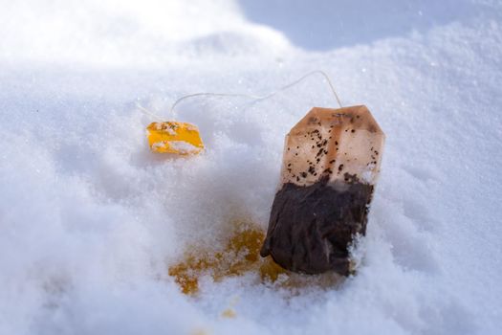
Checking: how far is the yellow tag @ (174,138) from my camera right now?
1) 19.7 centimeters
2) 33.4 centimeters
2) 33.4 centimeters
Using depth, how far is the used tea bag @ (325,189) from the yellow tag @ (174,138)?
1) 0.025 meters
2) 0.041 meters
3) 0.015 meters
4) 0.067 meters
4) 0.067 meters
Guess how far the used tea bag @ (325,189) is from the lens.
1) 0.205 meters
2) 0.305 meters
2) 0.305 meters
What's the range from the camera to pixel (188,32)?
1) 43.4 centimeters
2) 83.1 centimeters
1) 43.4 centimeters
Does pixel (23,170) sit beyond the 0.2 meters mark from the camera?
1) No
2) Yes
2) Yes
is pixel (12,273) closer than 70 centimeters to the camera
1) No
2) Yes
2) Yes
